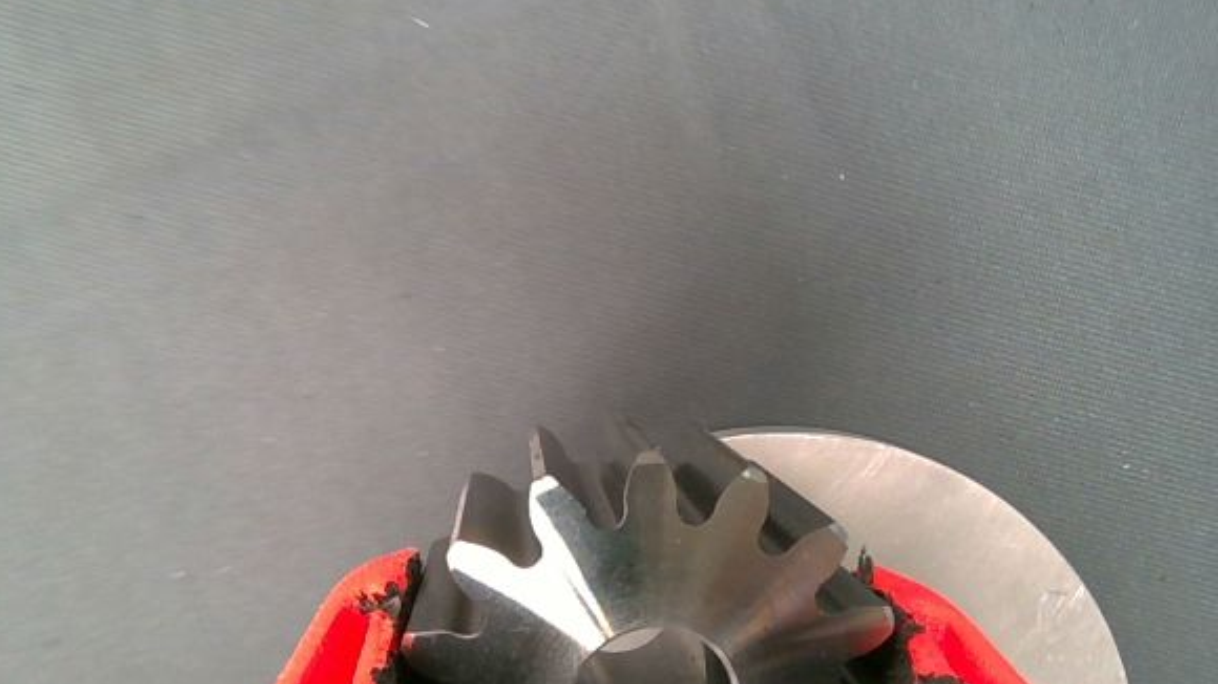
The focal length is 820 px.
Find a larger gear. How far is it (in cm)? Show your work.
Location: (645, 664)
Edges: (408, 659), (847, 659)
Apparent span = 847 - 408 = 439 px
Actual span ≈ 4.1 cm
Distance = focal length · actual span / apparent span = 820 · 4.1 / 439 = 7.7 cm
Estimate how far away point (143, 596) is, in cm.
15.8
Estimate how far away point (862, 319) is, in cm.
15.4
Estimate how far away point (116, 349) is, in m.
0.153
